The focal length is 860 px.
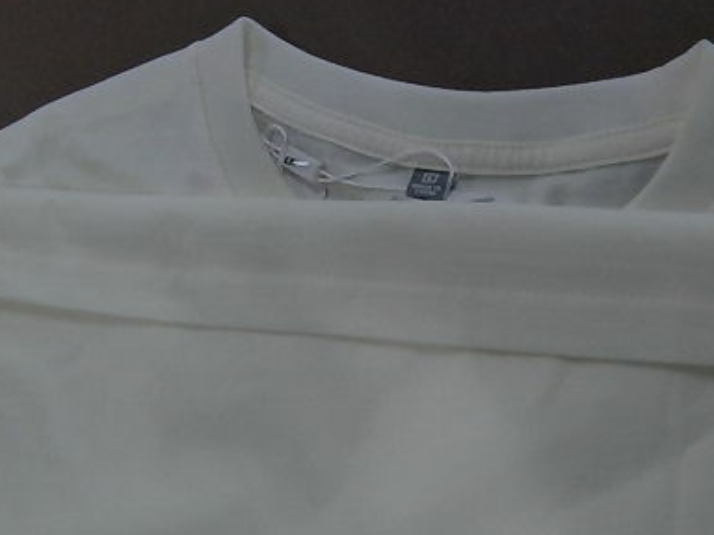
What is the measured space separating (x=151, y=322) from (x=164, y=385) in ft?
0.08

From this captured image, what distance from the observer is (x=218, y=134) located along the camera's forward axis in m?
0.33

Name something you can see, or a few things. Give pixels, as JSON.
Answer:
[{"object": "sleeve band", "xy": [398, 270]}]

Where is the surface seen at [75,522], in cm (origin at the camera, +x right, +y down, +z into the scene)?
(-10.9, 9.9, 33.3)

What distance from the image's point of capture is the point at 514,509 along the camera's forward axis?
281 mm

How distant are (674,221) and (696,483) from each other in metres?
0.08

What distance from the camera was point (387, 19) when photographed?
1.019 feet

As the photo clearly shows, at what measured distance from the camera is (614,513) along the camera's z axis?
0.27 m

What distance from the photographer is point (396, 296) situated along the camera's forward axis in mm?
299

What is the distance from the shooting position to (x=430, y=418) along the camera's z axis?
0.29 metres

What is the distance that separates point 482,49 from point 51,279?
0.626 ft

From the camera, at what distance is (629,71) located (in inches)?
10.99

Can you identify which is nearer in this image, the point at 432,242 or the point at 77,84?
the point at 432,242

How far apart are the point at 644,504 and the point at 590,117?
4.95 inches

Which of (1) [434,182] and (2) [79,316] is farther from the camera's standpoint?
(2) [79,316]

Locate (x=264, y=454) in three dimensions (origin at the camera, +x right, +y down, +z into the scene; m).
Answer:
(-0.033, 0.068, 0.313)

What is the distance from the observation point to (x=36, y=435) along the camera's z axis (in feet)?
1.14
